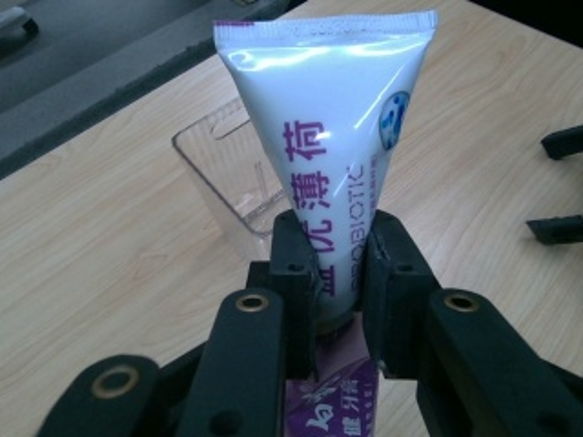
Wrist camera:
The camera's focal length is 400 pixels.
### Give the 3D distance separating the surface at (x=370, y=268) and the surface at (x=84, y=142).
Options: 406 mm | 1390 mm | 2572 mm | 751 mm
406 mm

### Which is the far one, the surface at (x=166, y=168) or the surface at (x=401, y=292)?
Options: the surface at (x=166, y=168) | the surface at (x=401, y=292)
the surface at (x=166, y=168)

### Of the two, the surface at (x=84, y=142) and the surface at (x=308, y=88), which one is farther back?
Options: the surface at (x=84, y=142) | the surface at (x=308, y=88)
the surface at (x=84, y=142)

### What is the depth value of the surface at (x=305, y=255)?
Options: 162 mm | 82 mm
82 mm

